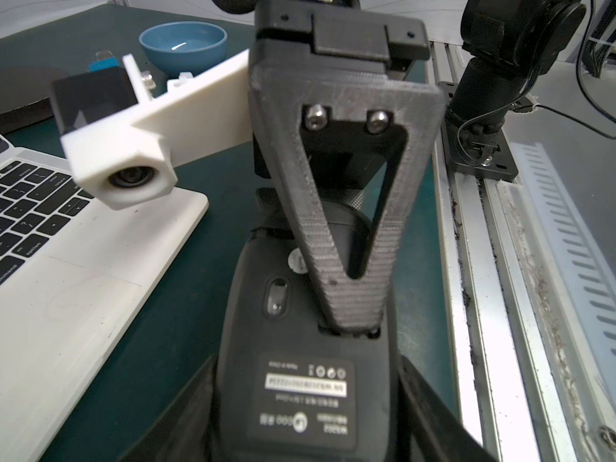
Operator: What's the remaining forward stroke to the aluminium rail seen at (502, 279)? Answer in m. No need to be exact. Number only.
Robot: 0.10
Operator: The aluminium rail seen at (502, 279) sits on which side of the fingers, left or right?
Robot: right
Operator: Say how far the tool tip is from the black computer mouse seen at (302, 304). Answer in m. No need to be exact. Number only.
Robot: 0.03
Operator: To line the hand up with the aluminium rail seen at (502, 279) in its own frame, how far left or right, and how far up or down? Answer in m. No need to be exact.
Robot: right: 0.15, down: 0.04
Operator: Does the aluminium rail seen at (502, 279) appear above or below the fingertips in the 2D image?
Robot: above
